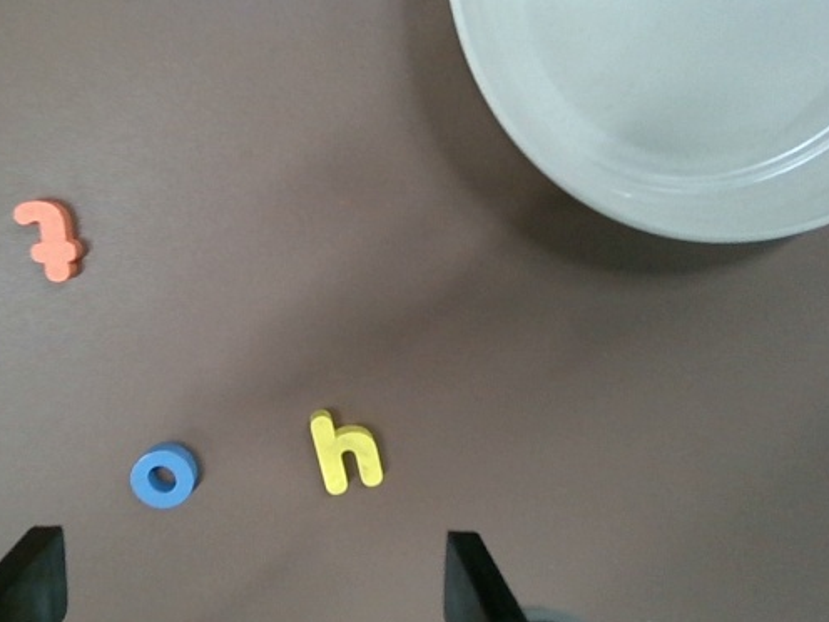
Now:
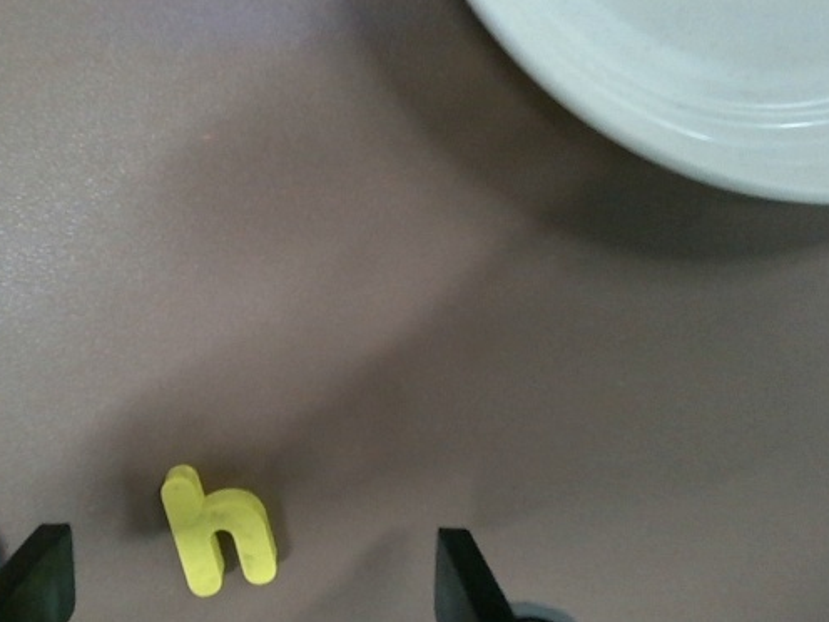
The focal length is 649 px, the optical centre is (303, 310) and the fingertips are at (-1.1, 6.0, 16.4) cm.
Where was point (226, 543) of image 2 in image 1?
[351, 459]
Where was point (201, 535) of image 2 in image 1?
[335, 453]
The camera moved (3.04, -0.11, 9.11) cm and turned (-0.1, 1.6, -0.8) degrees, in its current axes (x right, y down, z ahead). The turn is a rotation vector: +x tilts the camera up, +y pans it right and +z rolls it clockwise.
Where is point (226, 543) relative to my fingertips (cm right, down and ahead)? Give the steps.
In image 1: (351, 459)
Lens distortion: small
Without the rotation = (351, 459) rotated by (0.1, -1.6, 0.8) degrees = (331, 458)
Disparity in x = 331 - 226 = 105 px
Pixels from centre = 331 - 303 = 28 px
Depth = (focal length * move right - pixels from centre * move ahead) / disparity = (649 * 3.04 - 28 * 9.11) / 105 = (1972.96 - 255.08) / 105 = 1717.88 / 105 = 16.4 cm
Right of the camera = (x - centre x) * depth / focal length = (226 - 303) * 16.4 / 649 = -1.9 cm
Down from the camera = (y - centre y) * depth / focal length = (543 - 310) * 16.4 / 649 = 5.9 cm
From the fingertips = (right, down, depth) - fingertips = (-1.9, 5.9, 16.4) - (-1.1, 6.0, 16.4) = (-0.8, -0.1, 0.0) cm
Would the fingertips close on that exact spot? yes
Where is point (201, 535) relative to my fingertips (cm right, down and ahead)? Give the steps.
In image 1: (335, 453)
Lens distortion: small
Without the rotation = (335, 453) rotated by (0.1, -1.6, 0.8) degrees = (315, 452)
Disparity in x = 315 - 201 = 114 px
Pixels from centre = 315 - 303 = 12 px
Depth = (focal length * move right - pixels from centre * move ahead) / disparity = (649 * 3.04 - 12 * 9.11) / 114 = (1972.96 - 109.32) / 114 = 1863.64 / 114 = 16.3 cm
Right of the camera = (x - centre x) * depth / focal length = (201 - 303) * 16.3 / 649 = -2.6 cm
Down from the camera = (y - centre y) * depth / focal length = (535 - 310) * 16.3 / 649 = 5.7 cm
From the fingertips = (right, down, depth) - fingertips = (-2.6, 5.7, 16.3) - (-1.1, 6.0, 16.4) = (-1.5, -0.3, -0.1) cm
Would the fingertips close on that exact spot? yes
